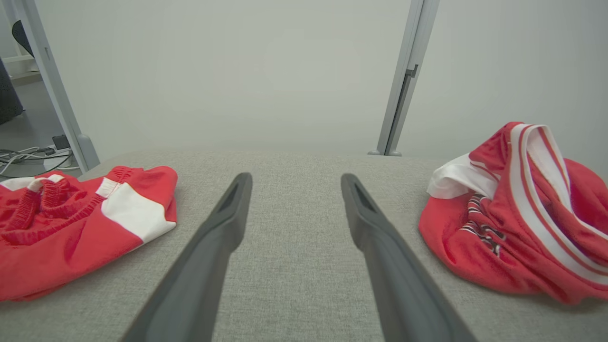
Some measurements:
Comparing the point at 121,293 and the point at 453,99, the more distant object is the point at 453,99.
Comparing the point at 103,320 and the point at 320,55, the smaller distance from the camera belongs to the point at 103,320.
Measured from the camera, the point at 505,205 is 211 mm away.
Measured from the camera, the point at 55,189 is 270 mm away.
Relative to the camera, the point at 491,202 sits at a depth of 235 mm.
